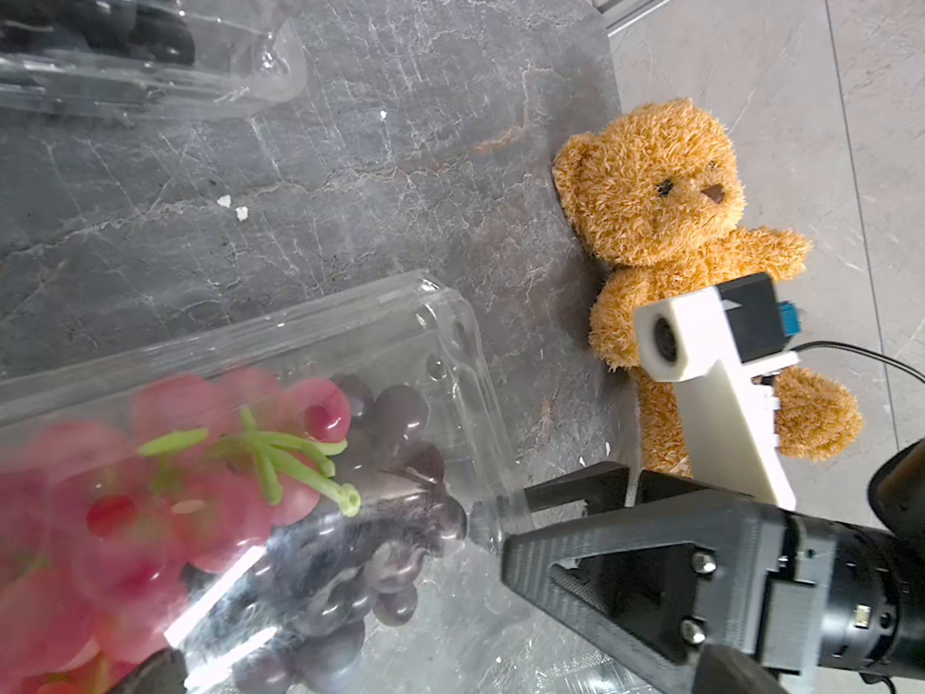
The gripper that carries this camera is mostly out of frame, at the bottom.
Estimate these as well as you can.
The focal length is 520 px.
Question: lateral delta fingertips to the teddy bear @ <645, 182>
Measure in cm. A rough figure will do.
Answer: 14 centimetres to the right

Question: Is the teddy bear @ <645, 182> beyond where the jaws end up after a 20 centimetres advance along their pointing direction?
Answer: yep

